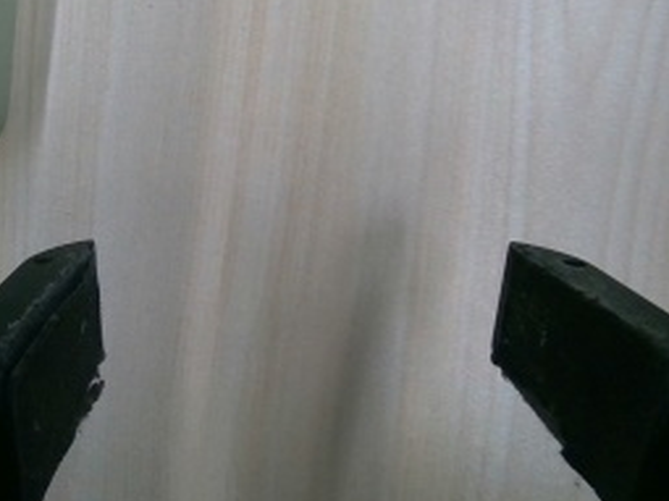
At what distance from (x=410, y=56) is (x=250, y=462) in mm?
111

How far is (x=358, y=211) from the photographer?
0.476 ft

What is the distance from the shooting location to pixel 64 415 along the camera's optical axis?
0.076 m

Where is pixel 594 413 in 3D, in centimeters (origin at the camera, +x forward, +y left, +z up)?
(8.2, -3.4, -2.2)

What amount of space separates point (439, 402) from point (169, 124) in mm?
98

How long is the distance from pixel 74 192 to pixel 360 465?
0.102 meters

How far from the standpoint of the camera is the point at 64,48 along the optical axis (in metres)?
0.137

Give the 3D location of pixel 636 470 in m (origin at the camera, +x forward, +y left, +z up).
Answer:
(0.076, -0.036, -0.027)

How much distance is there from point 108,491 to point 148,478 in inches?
0.45

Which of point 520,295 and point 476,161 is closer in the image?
point 520,295

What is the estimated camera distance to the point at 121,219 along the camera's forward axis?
141 mm

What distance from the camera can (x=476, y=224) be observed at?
14.8cm

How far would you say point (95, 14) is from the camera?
138 millimetres

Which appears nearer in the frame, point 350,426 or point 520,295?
point 520,295

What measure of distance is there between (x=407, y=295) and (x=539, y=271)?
0.191 feet

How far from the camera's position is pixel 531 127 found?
14.7 centimetres

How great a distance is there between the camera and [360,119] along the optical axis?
144 millimetres

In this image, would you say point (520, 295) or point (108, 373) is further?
point (108, 373)

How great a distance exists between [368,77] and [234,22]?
0.036m

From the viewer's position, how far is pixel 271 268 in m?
0.144

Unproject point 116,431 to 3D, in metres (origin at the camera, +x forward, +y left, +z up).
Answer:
(0.144, 0.057, -0.048)
